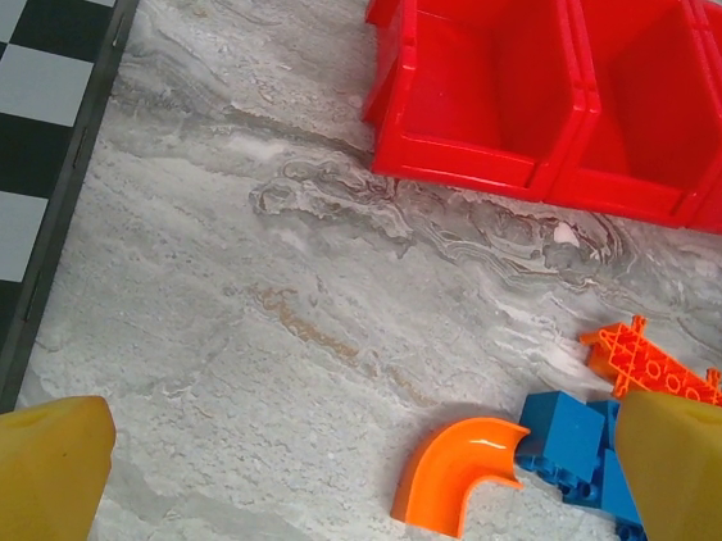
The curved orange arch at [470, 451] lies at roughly 10.8 in from the camera.
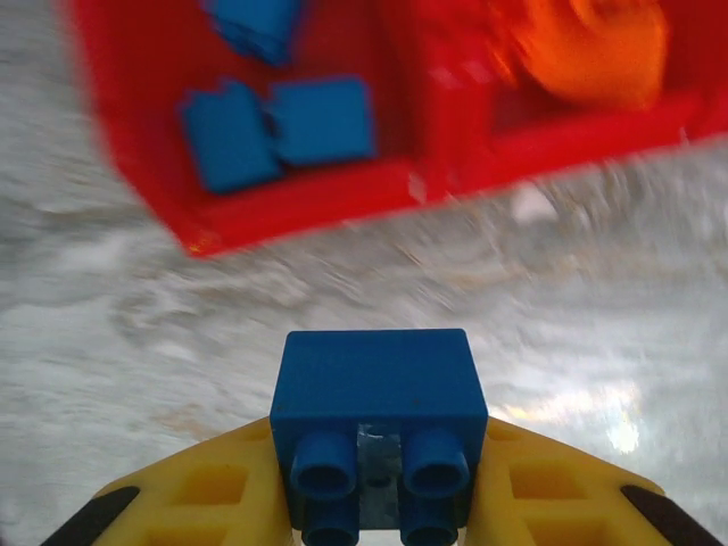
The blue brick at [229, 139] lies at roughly 7.5 in from the camera.
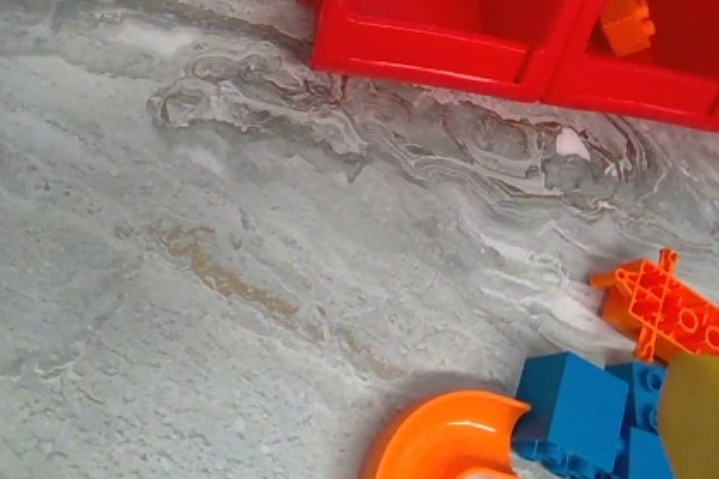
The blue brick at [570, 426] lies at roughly 10.7 in from the camera.
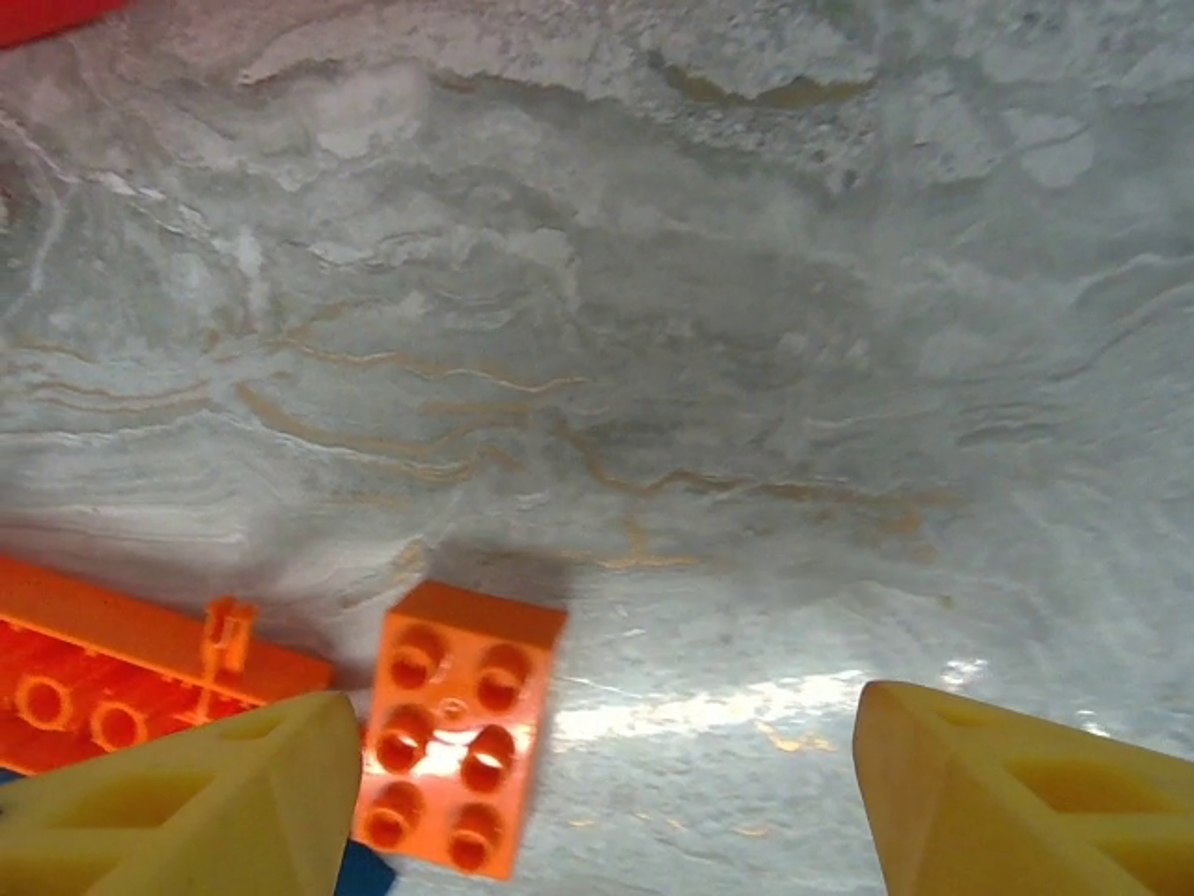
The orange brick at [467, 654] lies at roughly 5.2 in from the camera.
